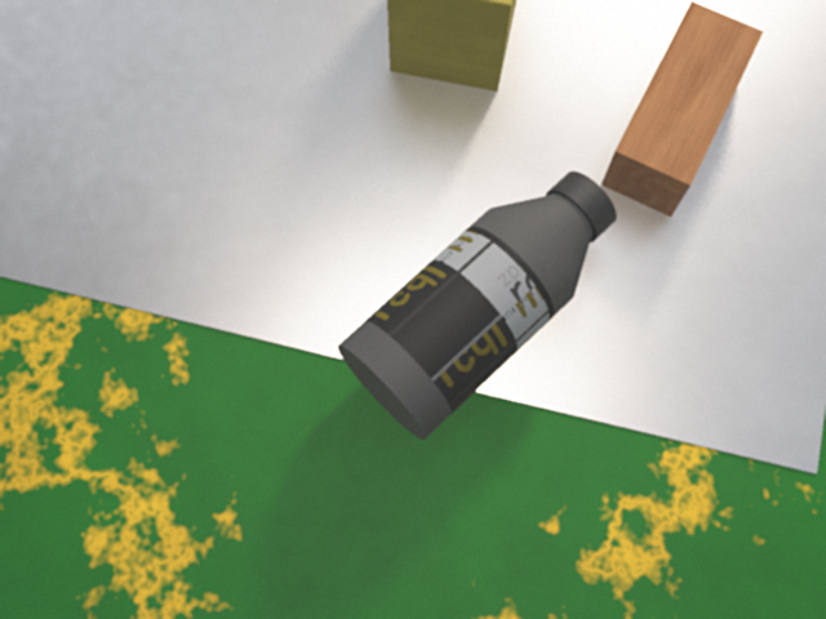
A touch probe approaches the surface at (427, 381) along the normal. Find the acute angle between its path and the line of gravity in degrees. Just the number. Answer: 31
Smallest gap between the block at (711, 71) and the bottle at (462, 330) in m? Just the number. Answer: 0.020
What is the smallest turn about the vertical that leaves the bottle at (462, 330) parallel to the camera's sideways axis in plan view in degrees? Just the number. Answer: 44
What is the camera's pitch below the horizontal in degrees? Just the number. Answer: 72
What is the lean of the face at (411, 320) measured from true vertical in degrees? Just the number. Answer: 71
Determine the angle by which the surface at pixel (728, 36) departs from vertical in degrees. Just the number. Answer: 90
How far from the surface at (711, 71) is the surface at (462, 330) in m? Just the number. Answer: 0.172
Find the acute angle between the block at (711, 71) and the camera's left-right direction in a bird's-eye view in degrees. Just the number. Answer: 63
